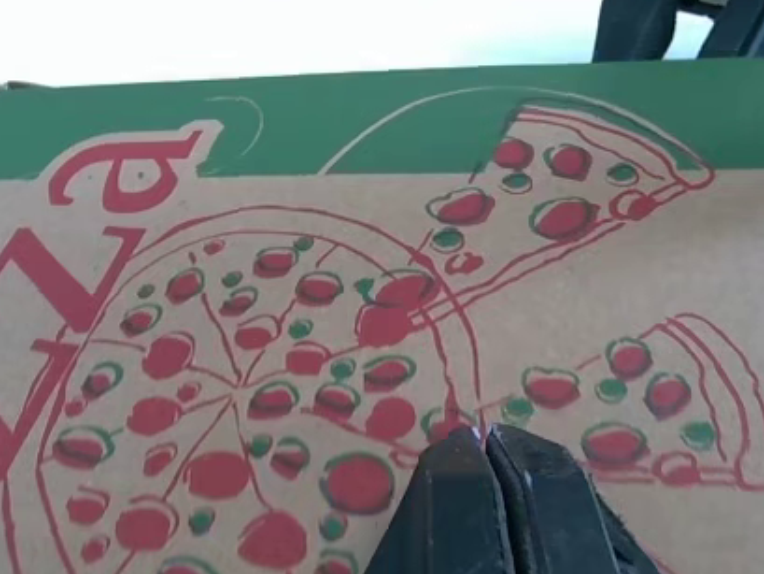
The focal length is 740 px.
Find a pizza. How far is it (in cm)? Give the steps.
Position in the image: (665, 408)
Opposite edges: (515, 391), (763, 404)
Size in the image = √((763 - 515)² + (404 - 391)²) = 248 px
Actual size ≈ 3.6 cm
Depth = focal length · actual size / size in the image = 740 · 3.6 / 248 = 10.7 cm
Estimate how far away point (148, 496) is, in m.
0.112
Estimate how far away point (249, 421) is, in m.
0.119
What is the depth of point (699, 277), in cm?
12.4
